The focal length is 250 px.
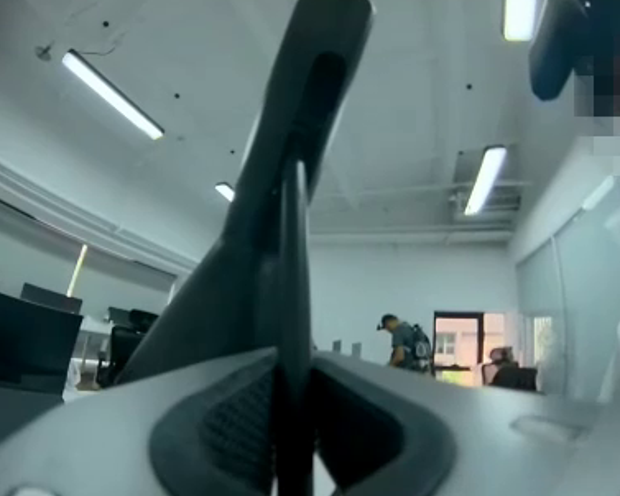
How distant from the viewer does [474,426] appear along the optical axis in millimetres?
50

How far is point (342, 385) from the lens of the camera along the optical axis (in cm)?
7.9

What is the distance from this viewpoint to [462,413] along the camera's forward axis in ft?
0.182

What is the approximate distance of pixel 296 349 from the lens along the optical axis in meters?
0.094

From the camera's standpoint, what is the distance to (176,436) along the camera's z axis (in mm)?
47

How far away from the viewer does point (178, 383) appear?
67mm

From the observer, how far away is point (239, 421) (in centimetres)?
7.0
